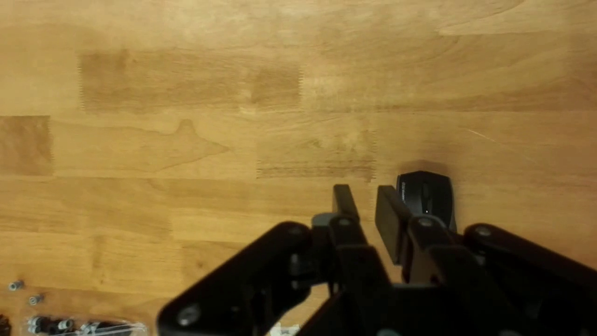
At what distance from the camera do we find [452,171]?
36.9 centimetres

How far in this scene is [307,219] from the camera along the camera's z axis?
0.402m

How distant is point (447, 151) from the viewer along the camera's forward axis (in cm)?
36.6

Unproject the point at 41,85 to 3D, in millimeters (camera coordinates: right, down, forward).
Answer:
(-325, -106, 431)

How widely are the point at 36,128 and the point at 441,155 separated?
49.8 centimetres

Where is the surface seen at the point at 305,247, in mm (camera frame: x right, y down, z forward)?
(2, 27, 118)

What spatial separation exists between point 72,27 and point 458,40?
0.443 metres

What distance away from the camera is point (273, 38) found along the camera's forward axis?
0.378 m

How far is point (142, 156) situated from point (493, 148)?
40.3 cm

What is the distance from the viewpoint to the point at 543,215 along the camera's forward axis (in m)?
0.361

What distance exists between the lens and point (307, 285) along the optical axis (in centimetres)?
12.3

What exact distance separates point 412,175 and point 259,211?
0.180 metres

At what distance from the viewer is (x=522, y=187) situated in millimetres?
360

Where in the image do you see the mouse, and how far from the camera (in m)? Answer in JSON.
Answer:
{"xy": [427, 193], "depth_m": 0.346}

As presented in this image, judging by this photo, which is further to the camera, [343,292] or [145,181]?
[145,181]

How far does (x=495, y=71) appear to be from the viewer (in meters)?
0.347

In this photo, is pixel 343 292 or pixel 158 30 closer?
pixel 343 292

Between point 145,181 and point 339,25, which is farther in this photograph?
point 145,181
